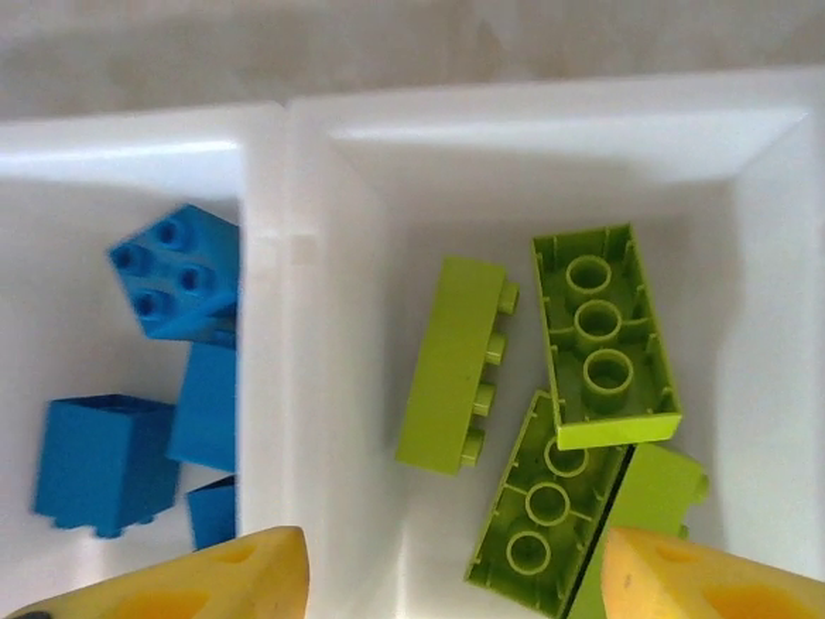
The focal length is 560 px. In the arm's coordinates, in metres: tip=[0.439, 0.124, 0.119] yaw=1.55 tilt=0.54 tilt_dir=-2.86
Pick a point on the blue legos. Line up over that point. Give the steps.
Blue legos: at (173, 272)
Spot straight below the gripper: (498, 476)
Error right in the image ≈ -0.096 m
Error up in the image ≈ 0.063 m
Image right, in the arm's axes = (cos(yaw), sin(yaw)) = (cos(1.55), sin(1.55)) = (0.021, 1.000)
Image up, in the arm's axes = (-sin(yaw), cos(yaw)) = (-1.000, 0.021)
Move = error right · image right + error up · image up = -0.096 · (0.021, 1.000) + 0.063 · (-1.000, 0.021) = (-0.065, -0.095) m
New position = tip + move = (0.439, 0.124) + (-0.065, -0.095) = (0.374, 0.029) m
Distance to move = √((-0.065)² + (-0.095)²) = 0.115 m
Lined up before moving (within 0.02 m)? 0.115 ≥ 0.02, so no
